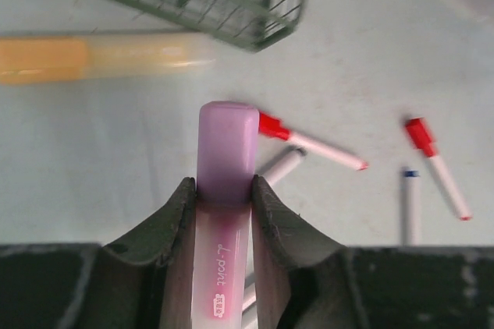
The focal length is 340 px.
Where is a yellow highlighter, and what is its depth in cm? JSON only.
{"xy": [26, 59], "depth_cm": 16.2}
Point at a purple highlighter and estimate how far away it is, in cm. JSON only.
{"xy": [229, 122], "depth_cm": 13.1}
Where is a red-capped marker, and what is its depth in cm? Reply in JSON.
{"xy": [417, 129], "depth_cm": 27.3}
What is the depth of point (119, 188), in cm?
19.1
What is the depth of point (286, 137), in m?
0.224
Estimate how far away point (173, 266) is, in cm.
7.0
